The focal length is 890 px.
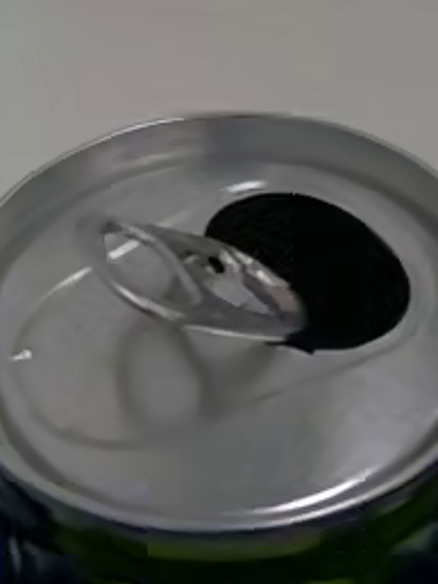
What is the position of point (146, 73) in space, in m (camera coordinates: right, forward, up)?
(-0.025, 0.297, 0.074)

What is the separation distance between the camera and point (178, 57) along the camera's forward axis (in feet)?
1.00

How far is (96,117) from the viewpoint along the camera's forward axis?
0.921ft

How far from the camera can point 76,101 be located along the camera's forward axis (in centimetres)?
28.9

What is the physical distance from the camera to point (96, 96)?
29.0 cm

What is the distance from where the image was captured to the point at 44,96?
0.29 metres

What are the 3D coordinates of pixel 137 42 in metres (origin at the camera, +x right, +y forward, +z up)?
(-0.030, 0.314, 0.090)

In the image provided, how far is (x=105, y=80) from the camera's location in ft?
0.97

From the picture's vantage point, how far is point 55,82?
29.8 centimetres

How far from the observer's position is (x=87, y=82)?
0.30 m
